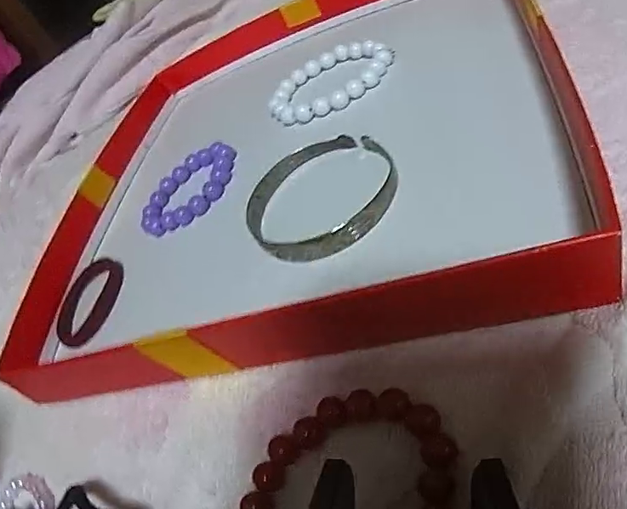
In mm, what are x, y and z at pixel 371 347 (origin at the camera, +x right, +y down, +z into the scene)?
(17, 28, 157)

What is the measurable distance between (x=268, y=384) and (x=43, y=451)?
0.468 feet

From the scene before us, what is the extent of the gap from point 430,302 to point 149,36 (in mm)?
570

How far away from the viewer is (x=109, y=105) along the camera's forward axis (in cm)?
59.7

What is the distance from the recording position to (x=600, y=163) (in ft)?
0.405

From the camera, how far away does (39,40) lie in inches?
35.47

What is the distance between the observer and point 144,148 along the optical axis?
13.83 inches

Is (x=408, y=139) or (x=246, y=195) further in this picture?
(x=246, y=195)

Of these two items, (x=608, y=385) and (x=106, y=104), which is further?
(x=106, y=104)

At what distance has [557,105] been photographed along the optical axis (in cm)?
18.3

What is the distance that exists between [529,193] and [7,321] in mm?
362

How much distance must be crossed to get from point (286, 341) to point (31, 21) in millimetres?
1063

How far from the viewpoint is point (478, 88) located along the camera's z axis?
21.2cm

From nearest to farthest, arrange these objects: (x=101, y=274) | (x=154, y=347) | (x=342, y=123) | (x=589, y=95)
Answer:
(x=154, y=347), (x=589, y=95), (x=342, y=123), (x=101, y=274)

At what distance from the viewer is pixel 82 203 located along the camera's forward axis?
0.992 feet

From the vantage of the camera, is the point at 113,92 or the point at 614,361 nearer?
the point at 614,361

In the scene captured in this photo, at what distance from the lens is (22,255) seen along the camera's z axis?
1.326 ft

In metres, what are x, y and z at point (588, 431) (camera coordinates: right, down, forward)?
(0.066, 0.042, 0.109)

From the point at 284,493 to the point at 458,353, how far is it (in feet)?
0.213

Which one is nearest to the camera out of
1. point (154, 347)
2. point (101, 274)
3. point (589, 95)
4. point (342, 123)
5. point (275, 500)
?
point (275, 500)

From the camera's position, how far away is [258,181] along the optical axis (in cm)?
24.2

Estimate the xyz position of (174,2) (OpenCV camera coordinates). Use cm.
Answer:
(-19.0, -33.0, 61.0)

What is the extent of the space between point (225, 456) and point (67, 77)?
619 millimetres
